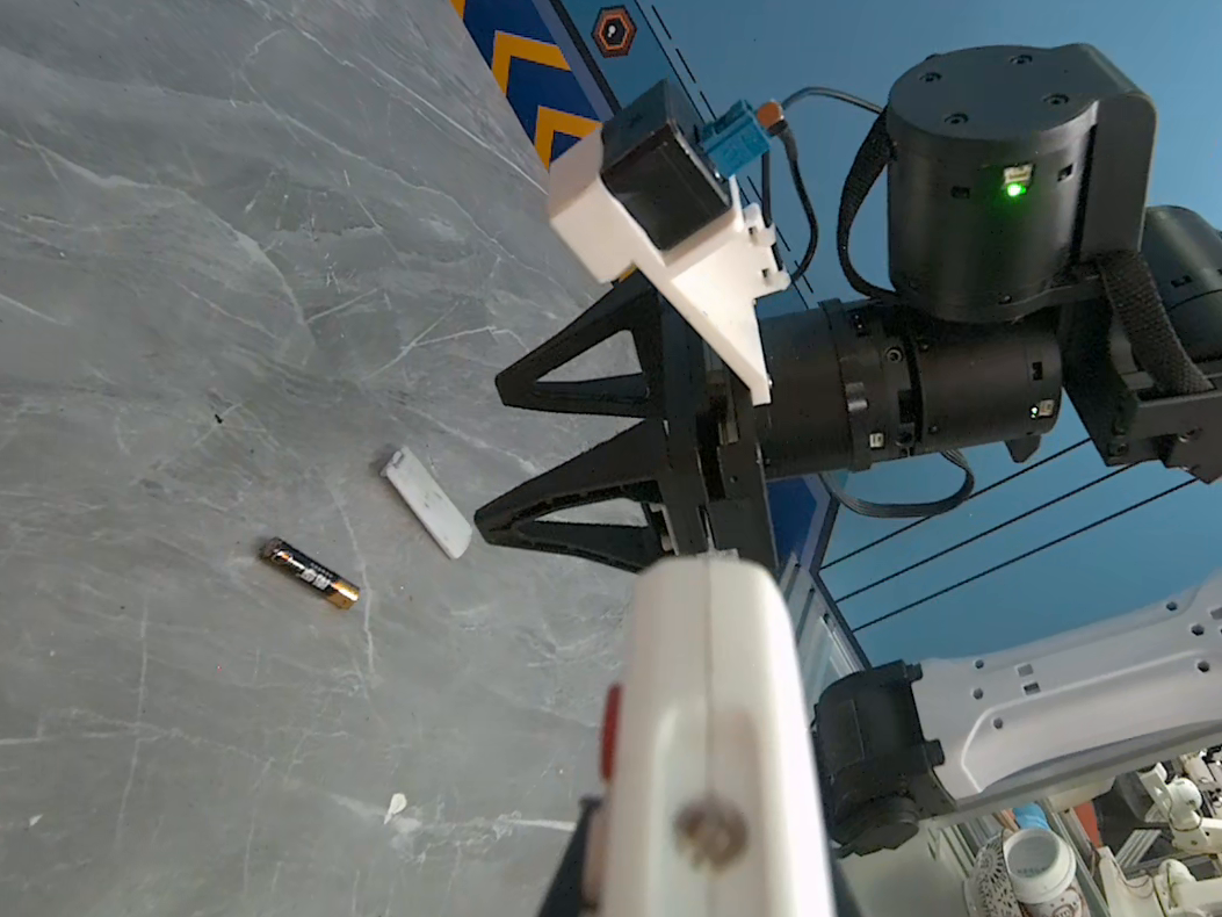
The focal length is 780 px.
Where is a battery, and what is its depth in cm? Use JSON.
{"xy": [342, 594], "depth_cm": 34.4}
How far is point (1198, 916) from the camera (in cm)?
116.9
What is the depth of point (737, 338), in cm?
24.8
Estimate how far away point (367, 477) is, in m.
0.396
